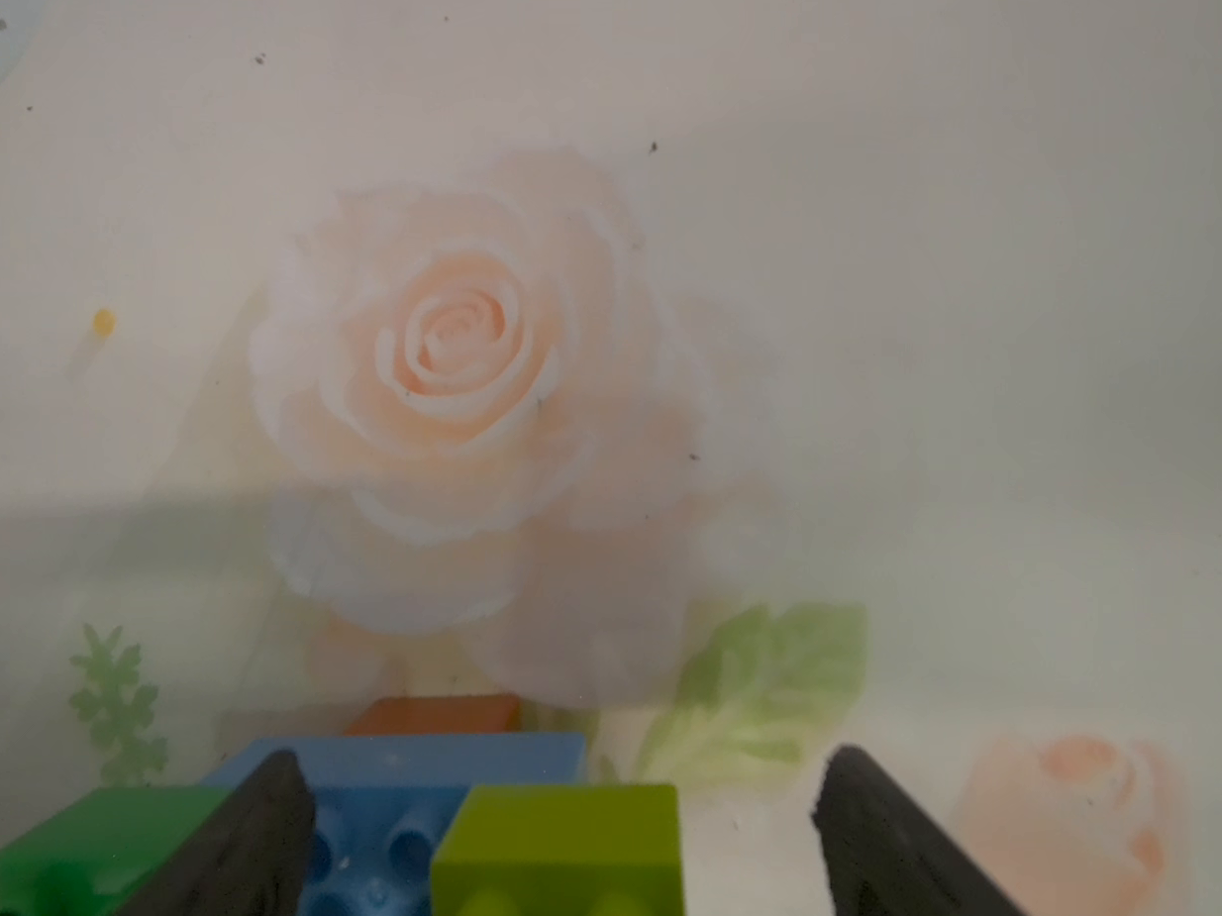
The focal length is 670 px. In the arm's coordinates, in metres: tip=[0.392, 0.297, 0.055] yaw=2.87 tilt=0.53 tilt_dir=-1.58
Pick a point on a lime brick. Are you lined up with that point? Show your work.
Lime brick: pixel (556, 864)
Going straight down, the gripper lands at: (567, 774)
Gap right in the picture ~ 0.001 m
Gap up in the picture ~ -0.002 m
Picture right, in the arm's axes = (cos(yaw), sin(yaw)) = (cos(2.87), sin(2.87)) = (-0.963, 0.268)
Picture up, in the arm's axes = (-sin(yaw), cos(yaw)) = (-0.268, -0.963)
Move = gap right * picture right + gap up * picture up = 0.001 * (-0.963, 0.268) + (-0.002) * (-0.268, -0.963) = (0.000, 0.002) m
New position = tip + move = (0.392, 0.297) + (0.000, 0.002) = (0.392, 0.299) m
Length of the move = sqrt(0.000**2 + 0.002**2) = 0.002 m
Lined up (within 0.02 m)? 0.002 < 0.02, so yes
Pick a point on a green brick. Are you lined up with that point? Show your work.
Green brick: pixel (81, 856)
Going straight down, the gripper lands at: (567, 774)
Gap right in the picture ~ -0.066 m
Gap up in the picture ~ -0.010 m
Picture right, in the arm's axes = (cos(yaw), sin(yaw)) = (cos(2.87), sin(2.87)) = (-0.963, 0.268)
Picture up, in the arm's axes = (-sin(yaw), cos(yaw)) = (-0.268, -0.963)
Move = gap right * picture right + gap up * picture up = -0.066 * (-0.963, 0.268) + (-0.010) * (-0.268, -0.963) = (0.066, -0.008) m
New position = tip + move = (0.392, 0.297) + (0.066, -0.008) = (0.458, 0.289) m
Length of the move = sqrt(0.066**2 + (-0.008)**2) = 0.066 m
Lined up (within 0.02 m)? 0.066 >= 0.02, so no
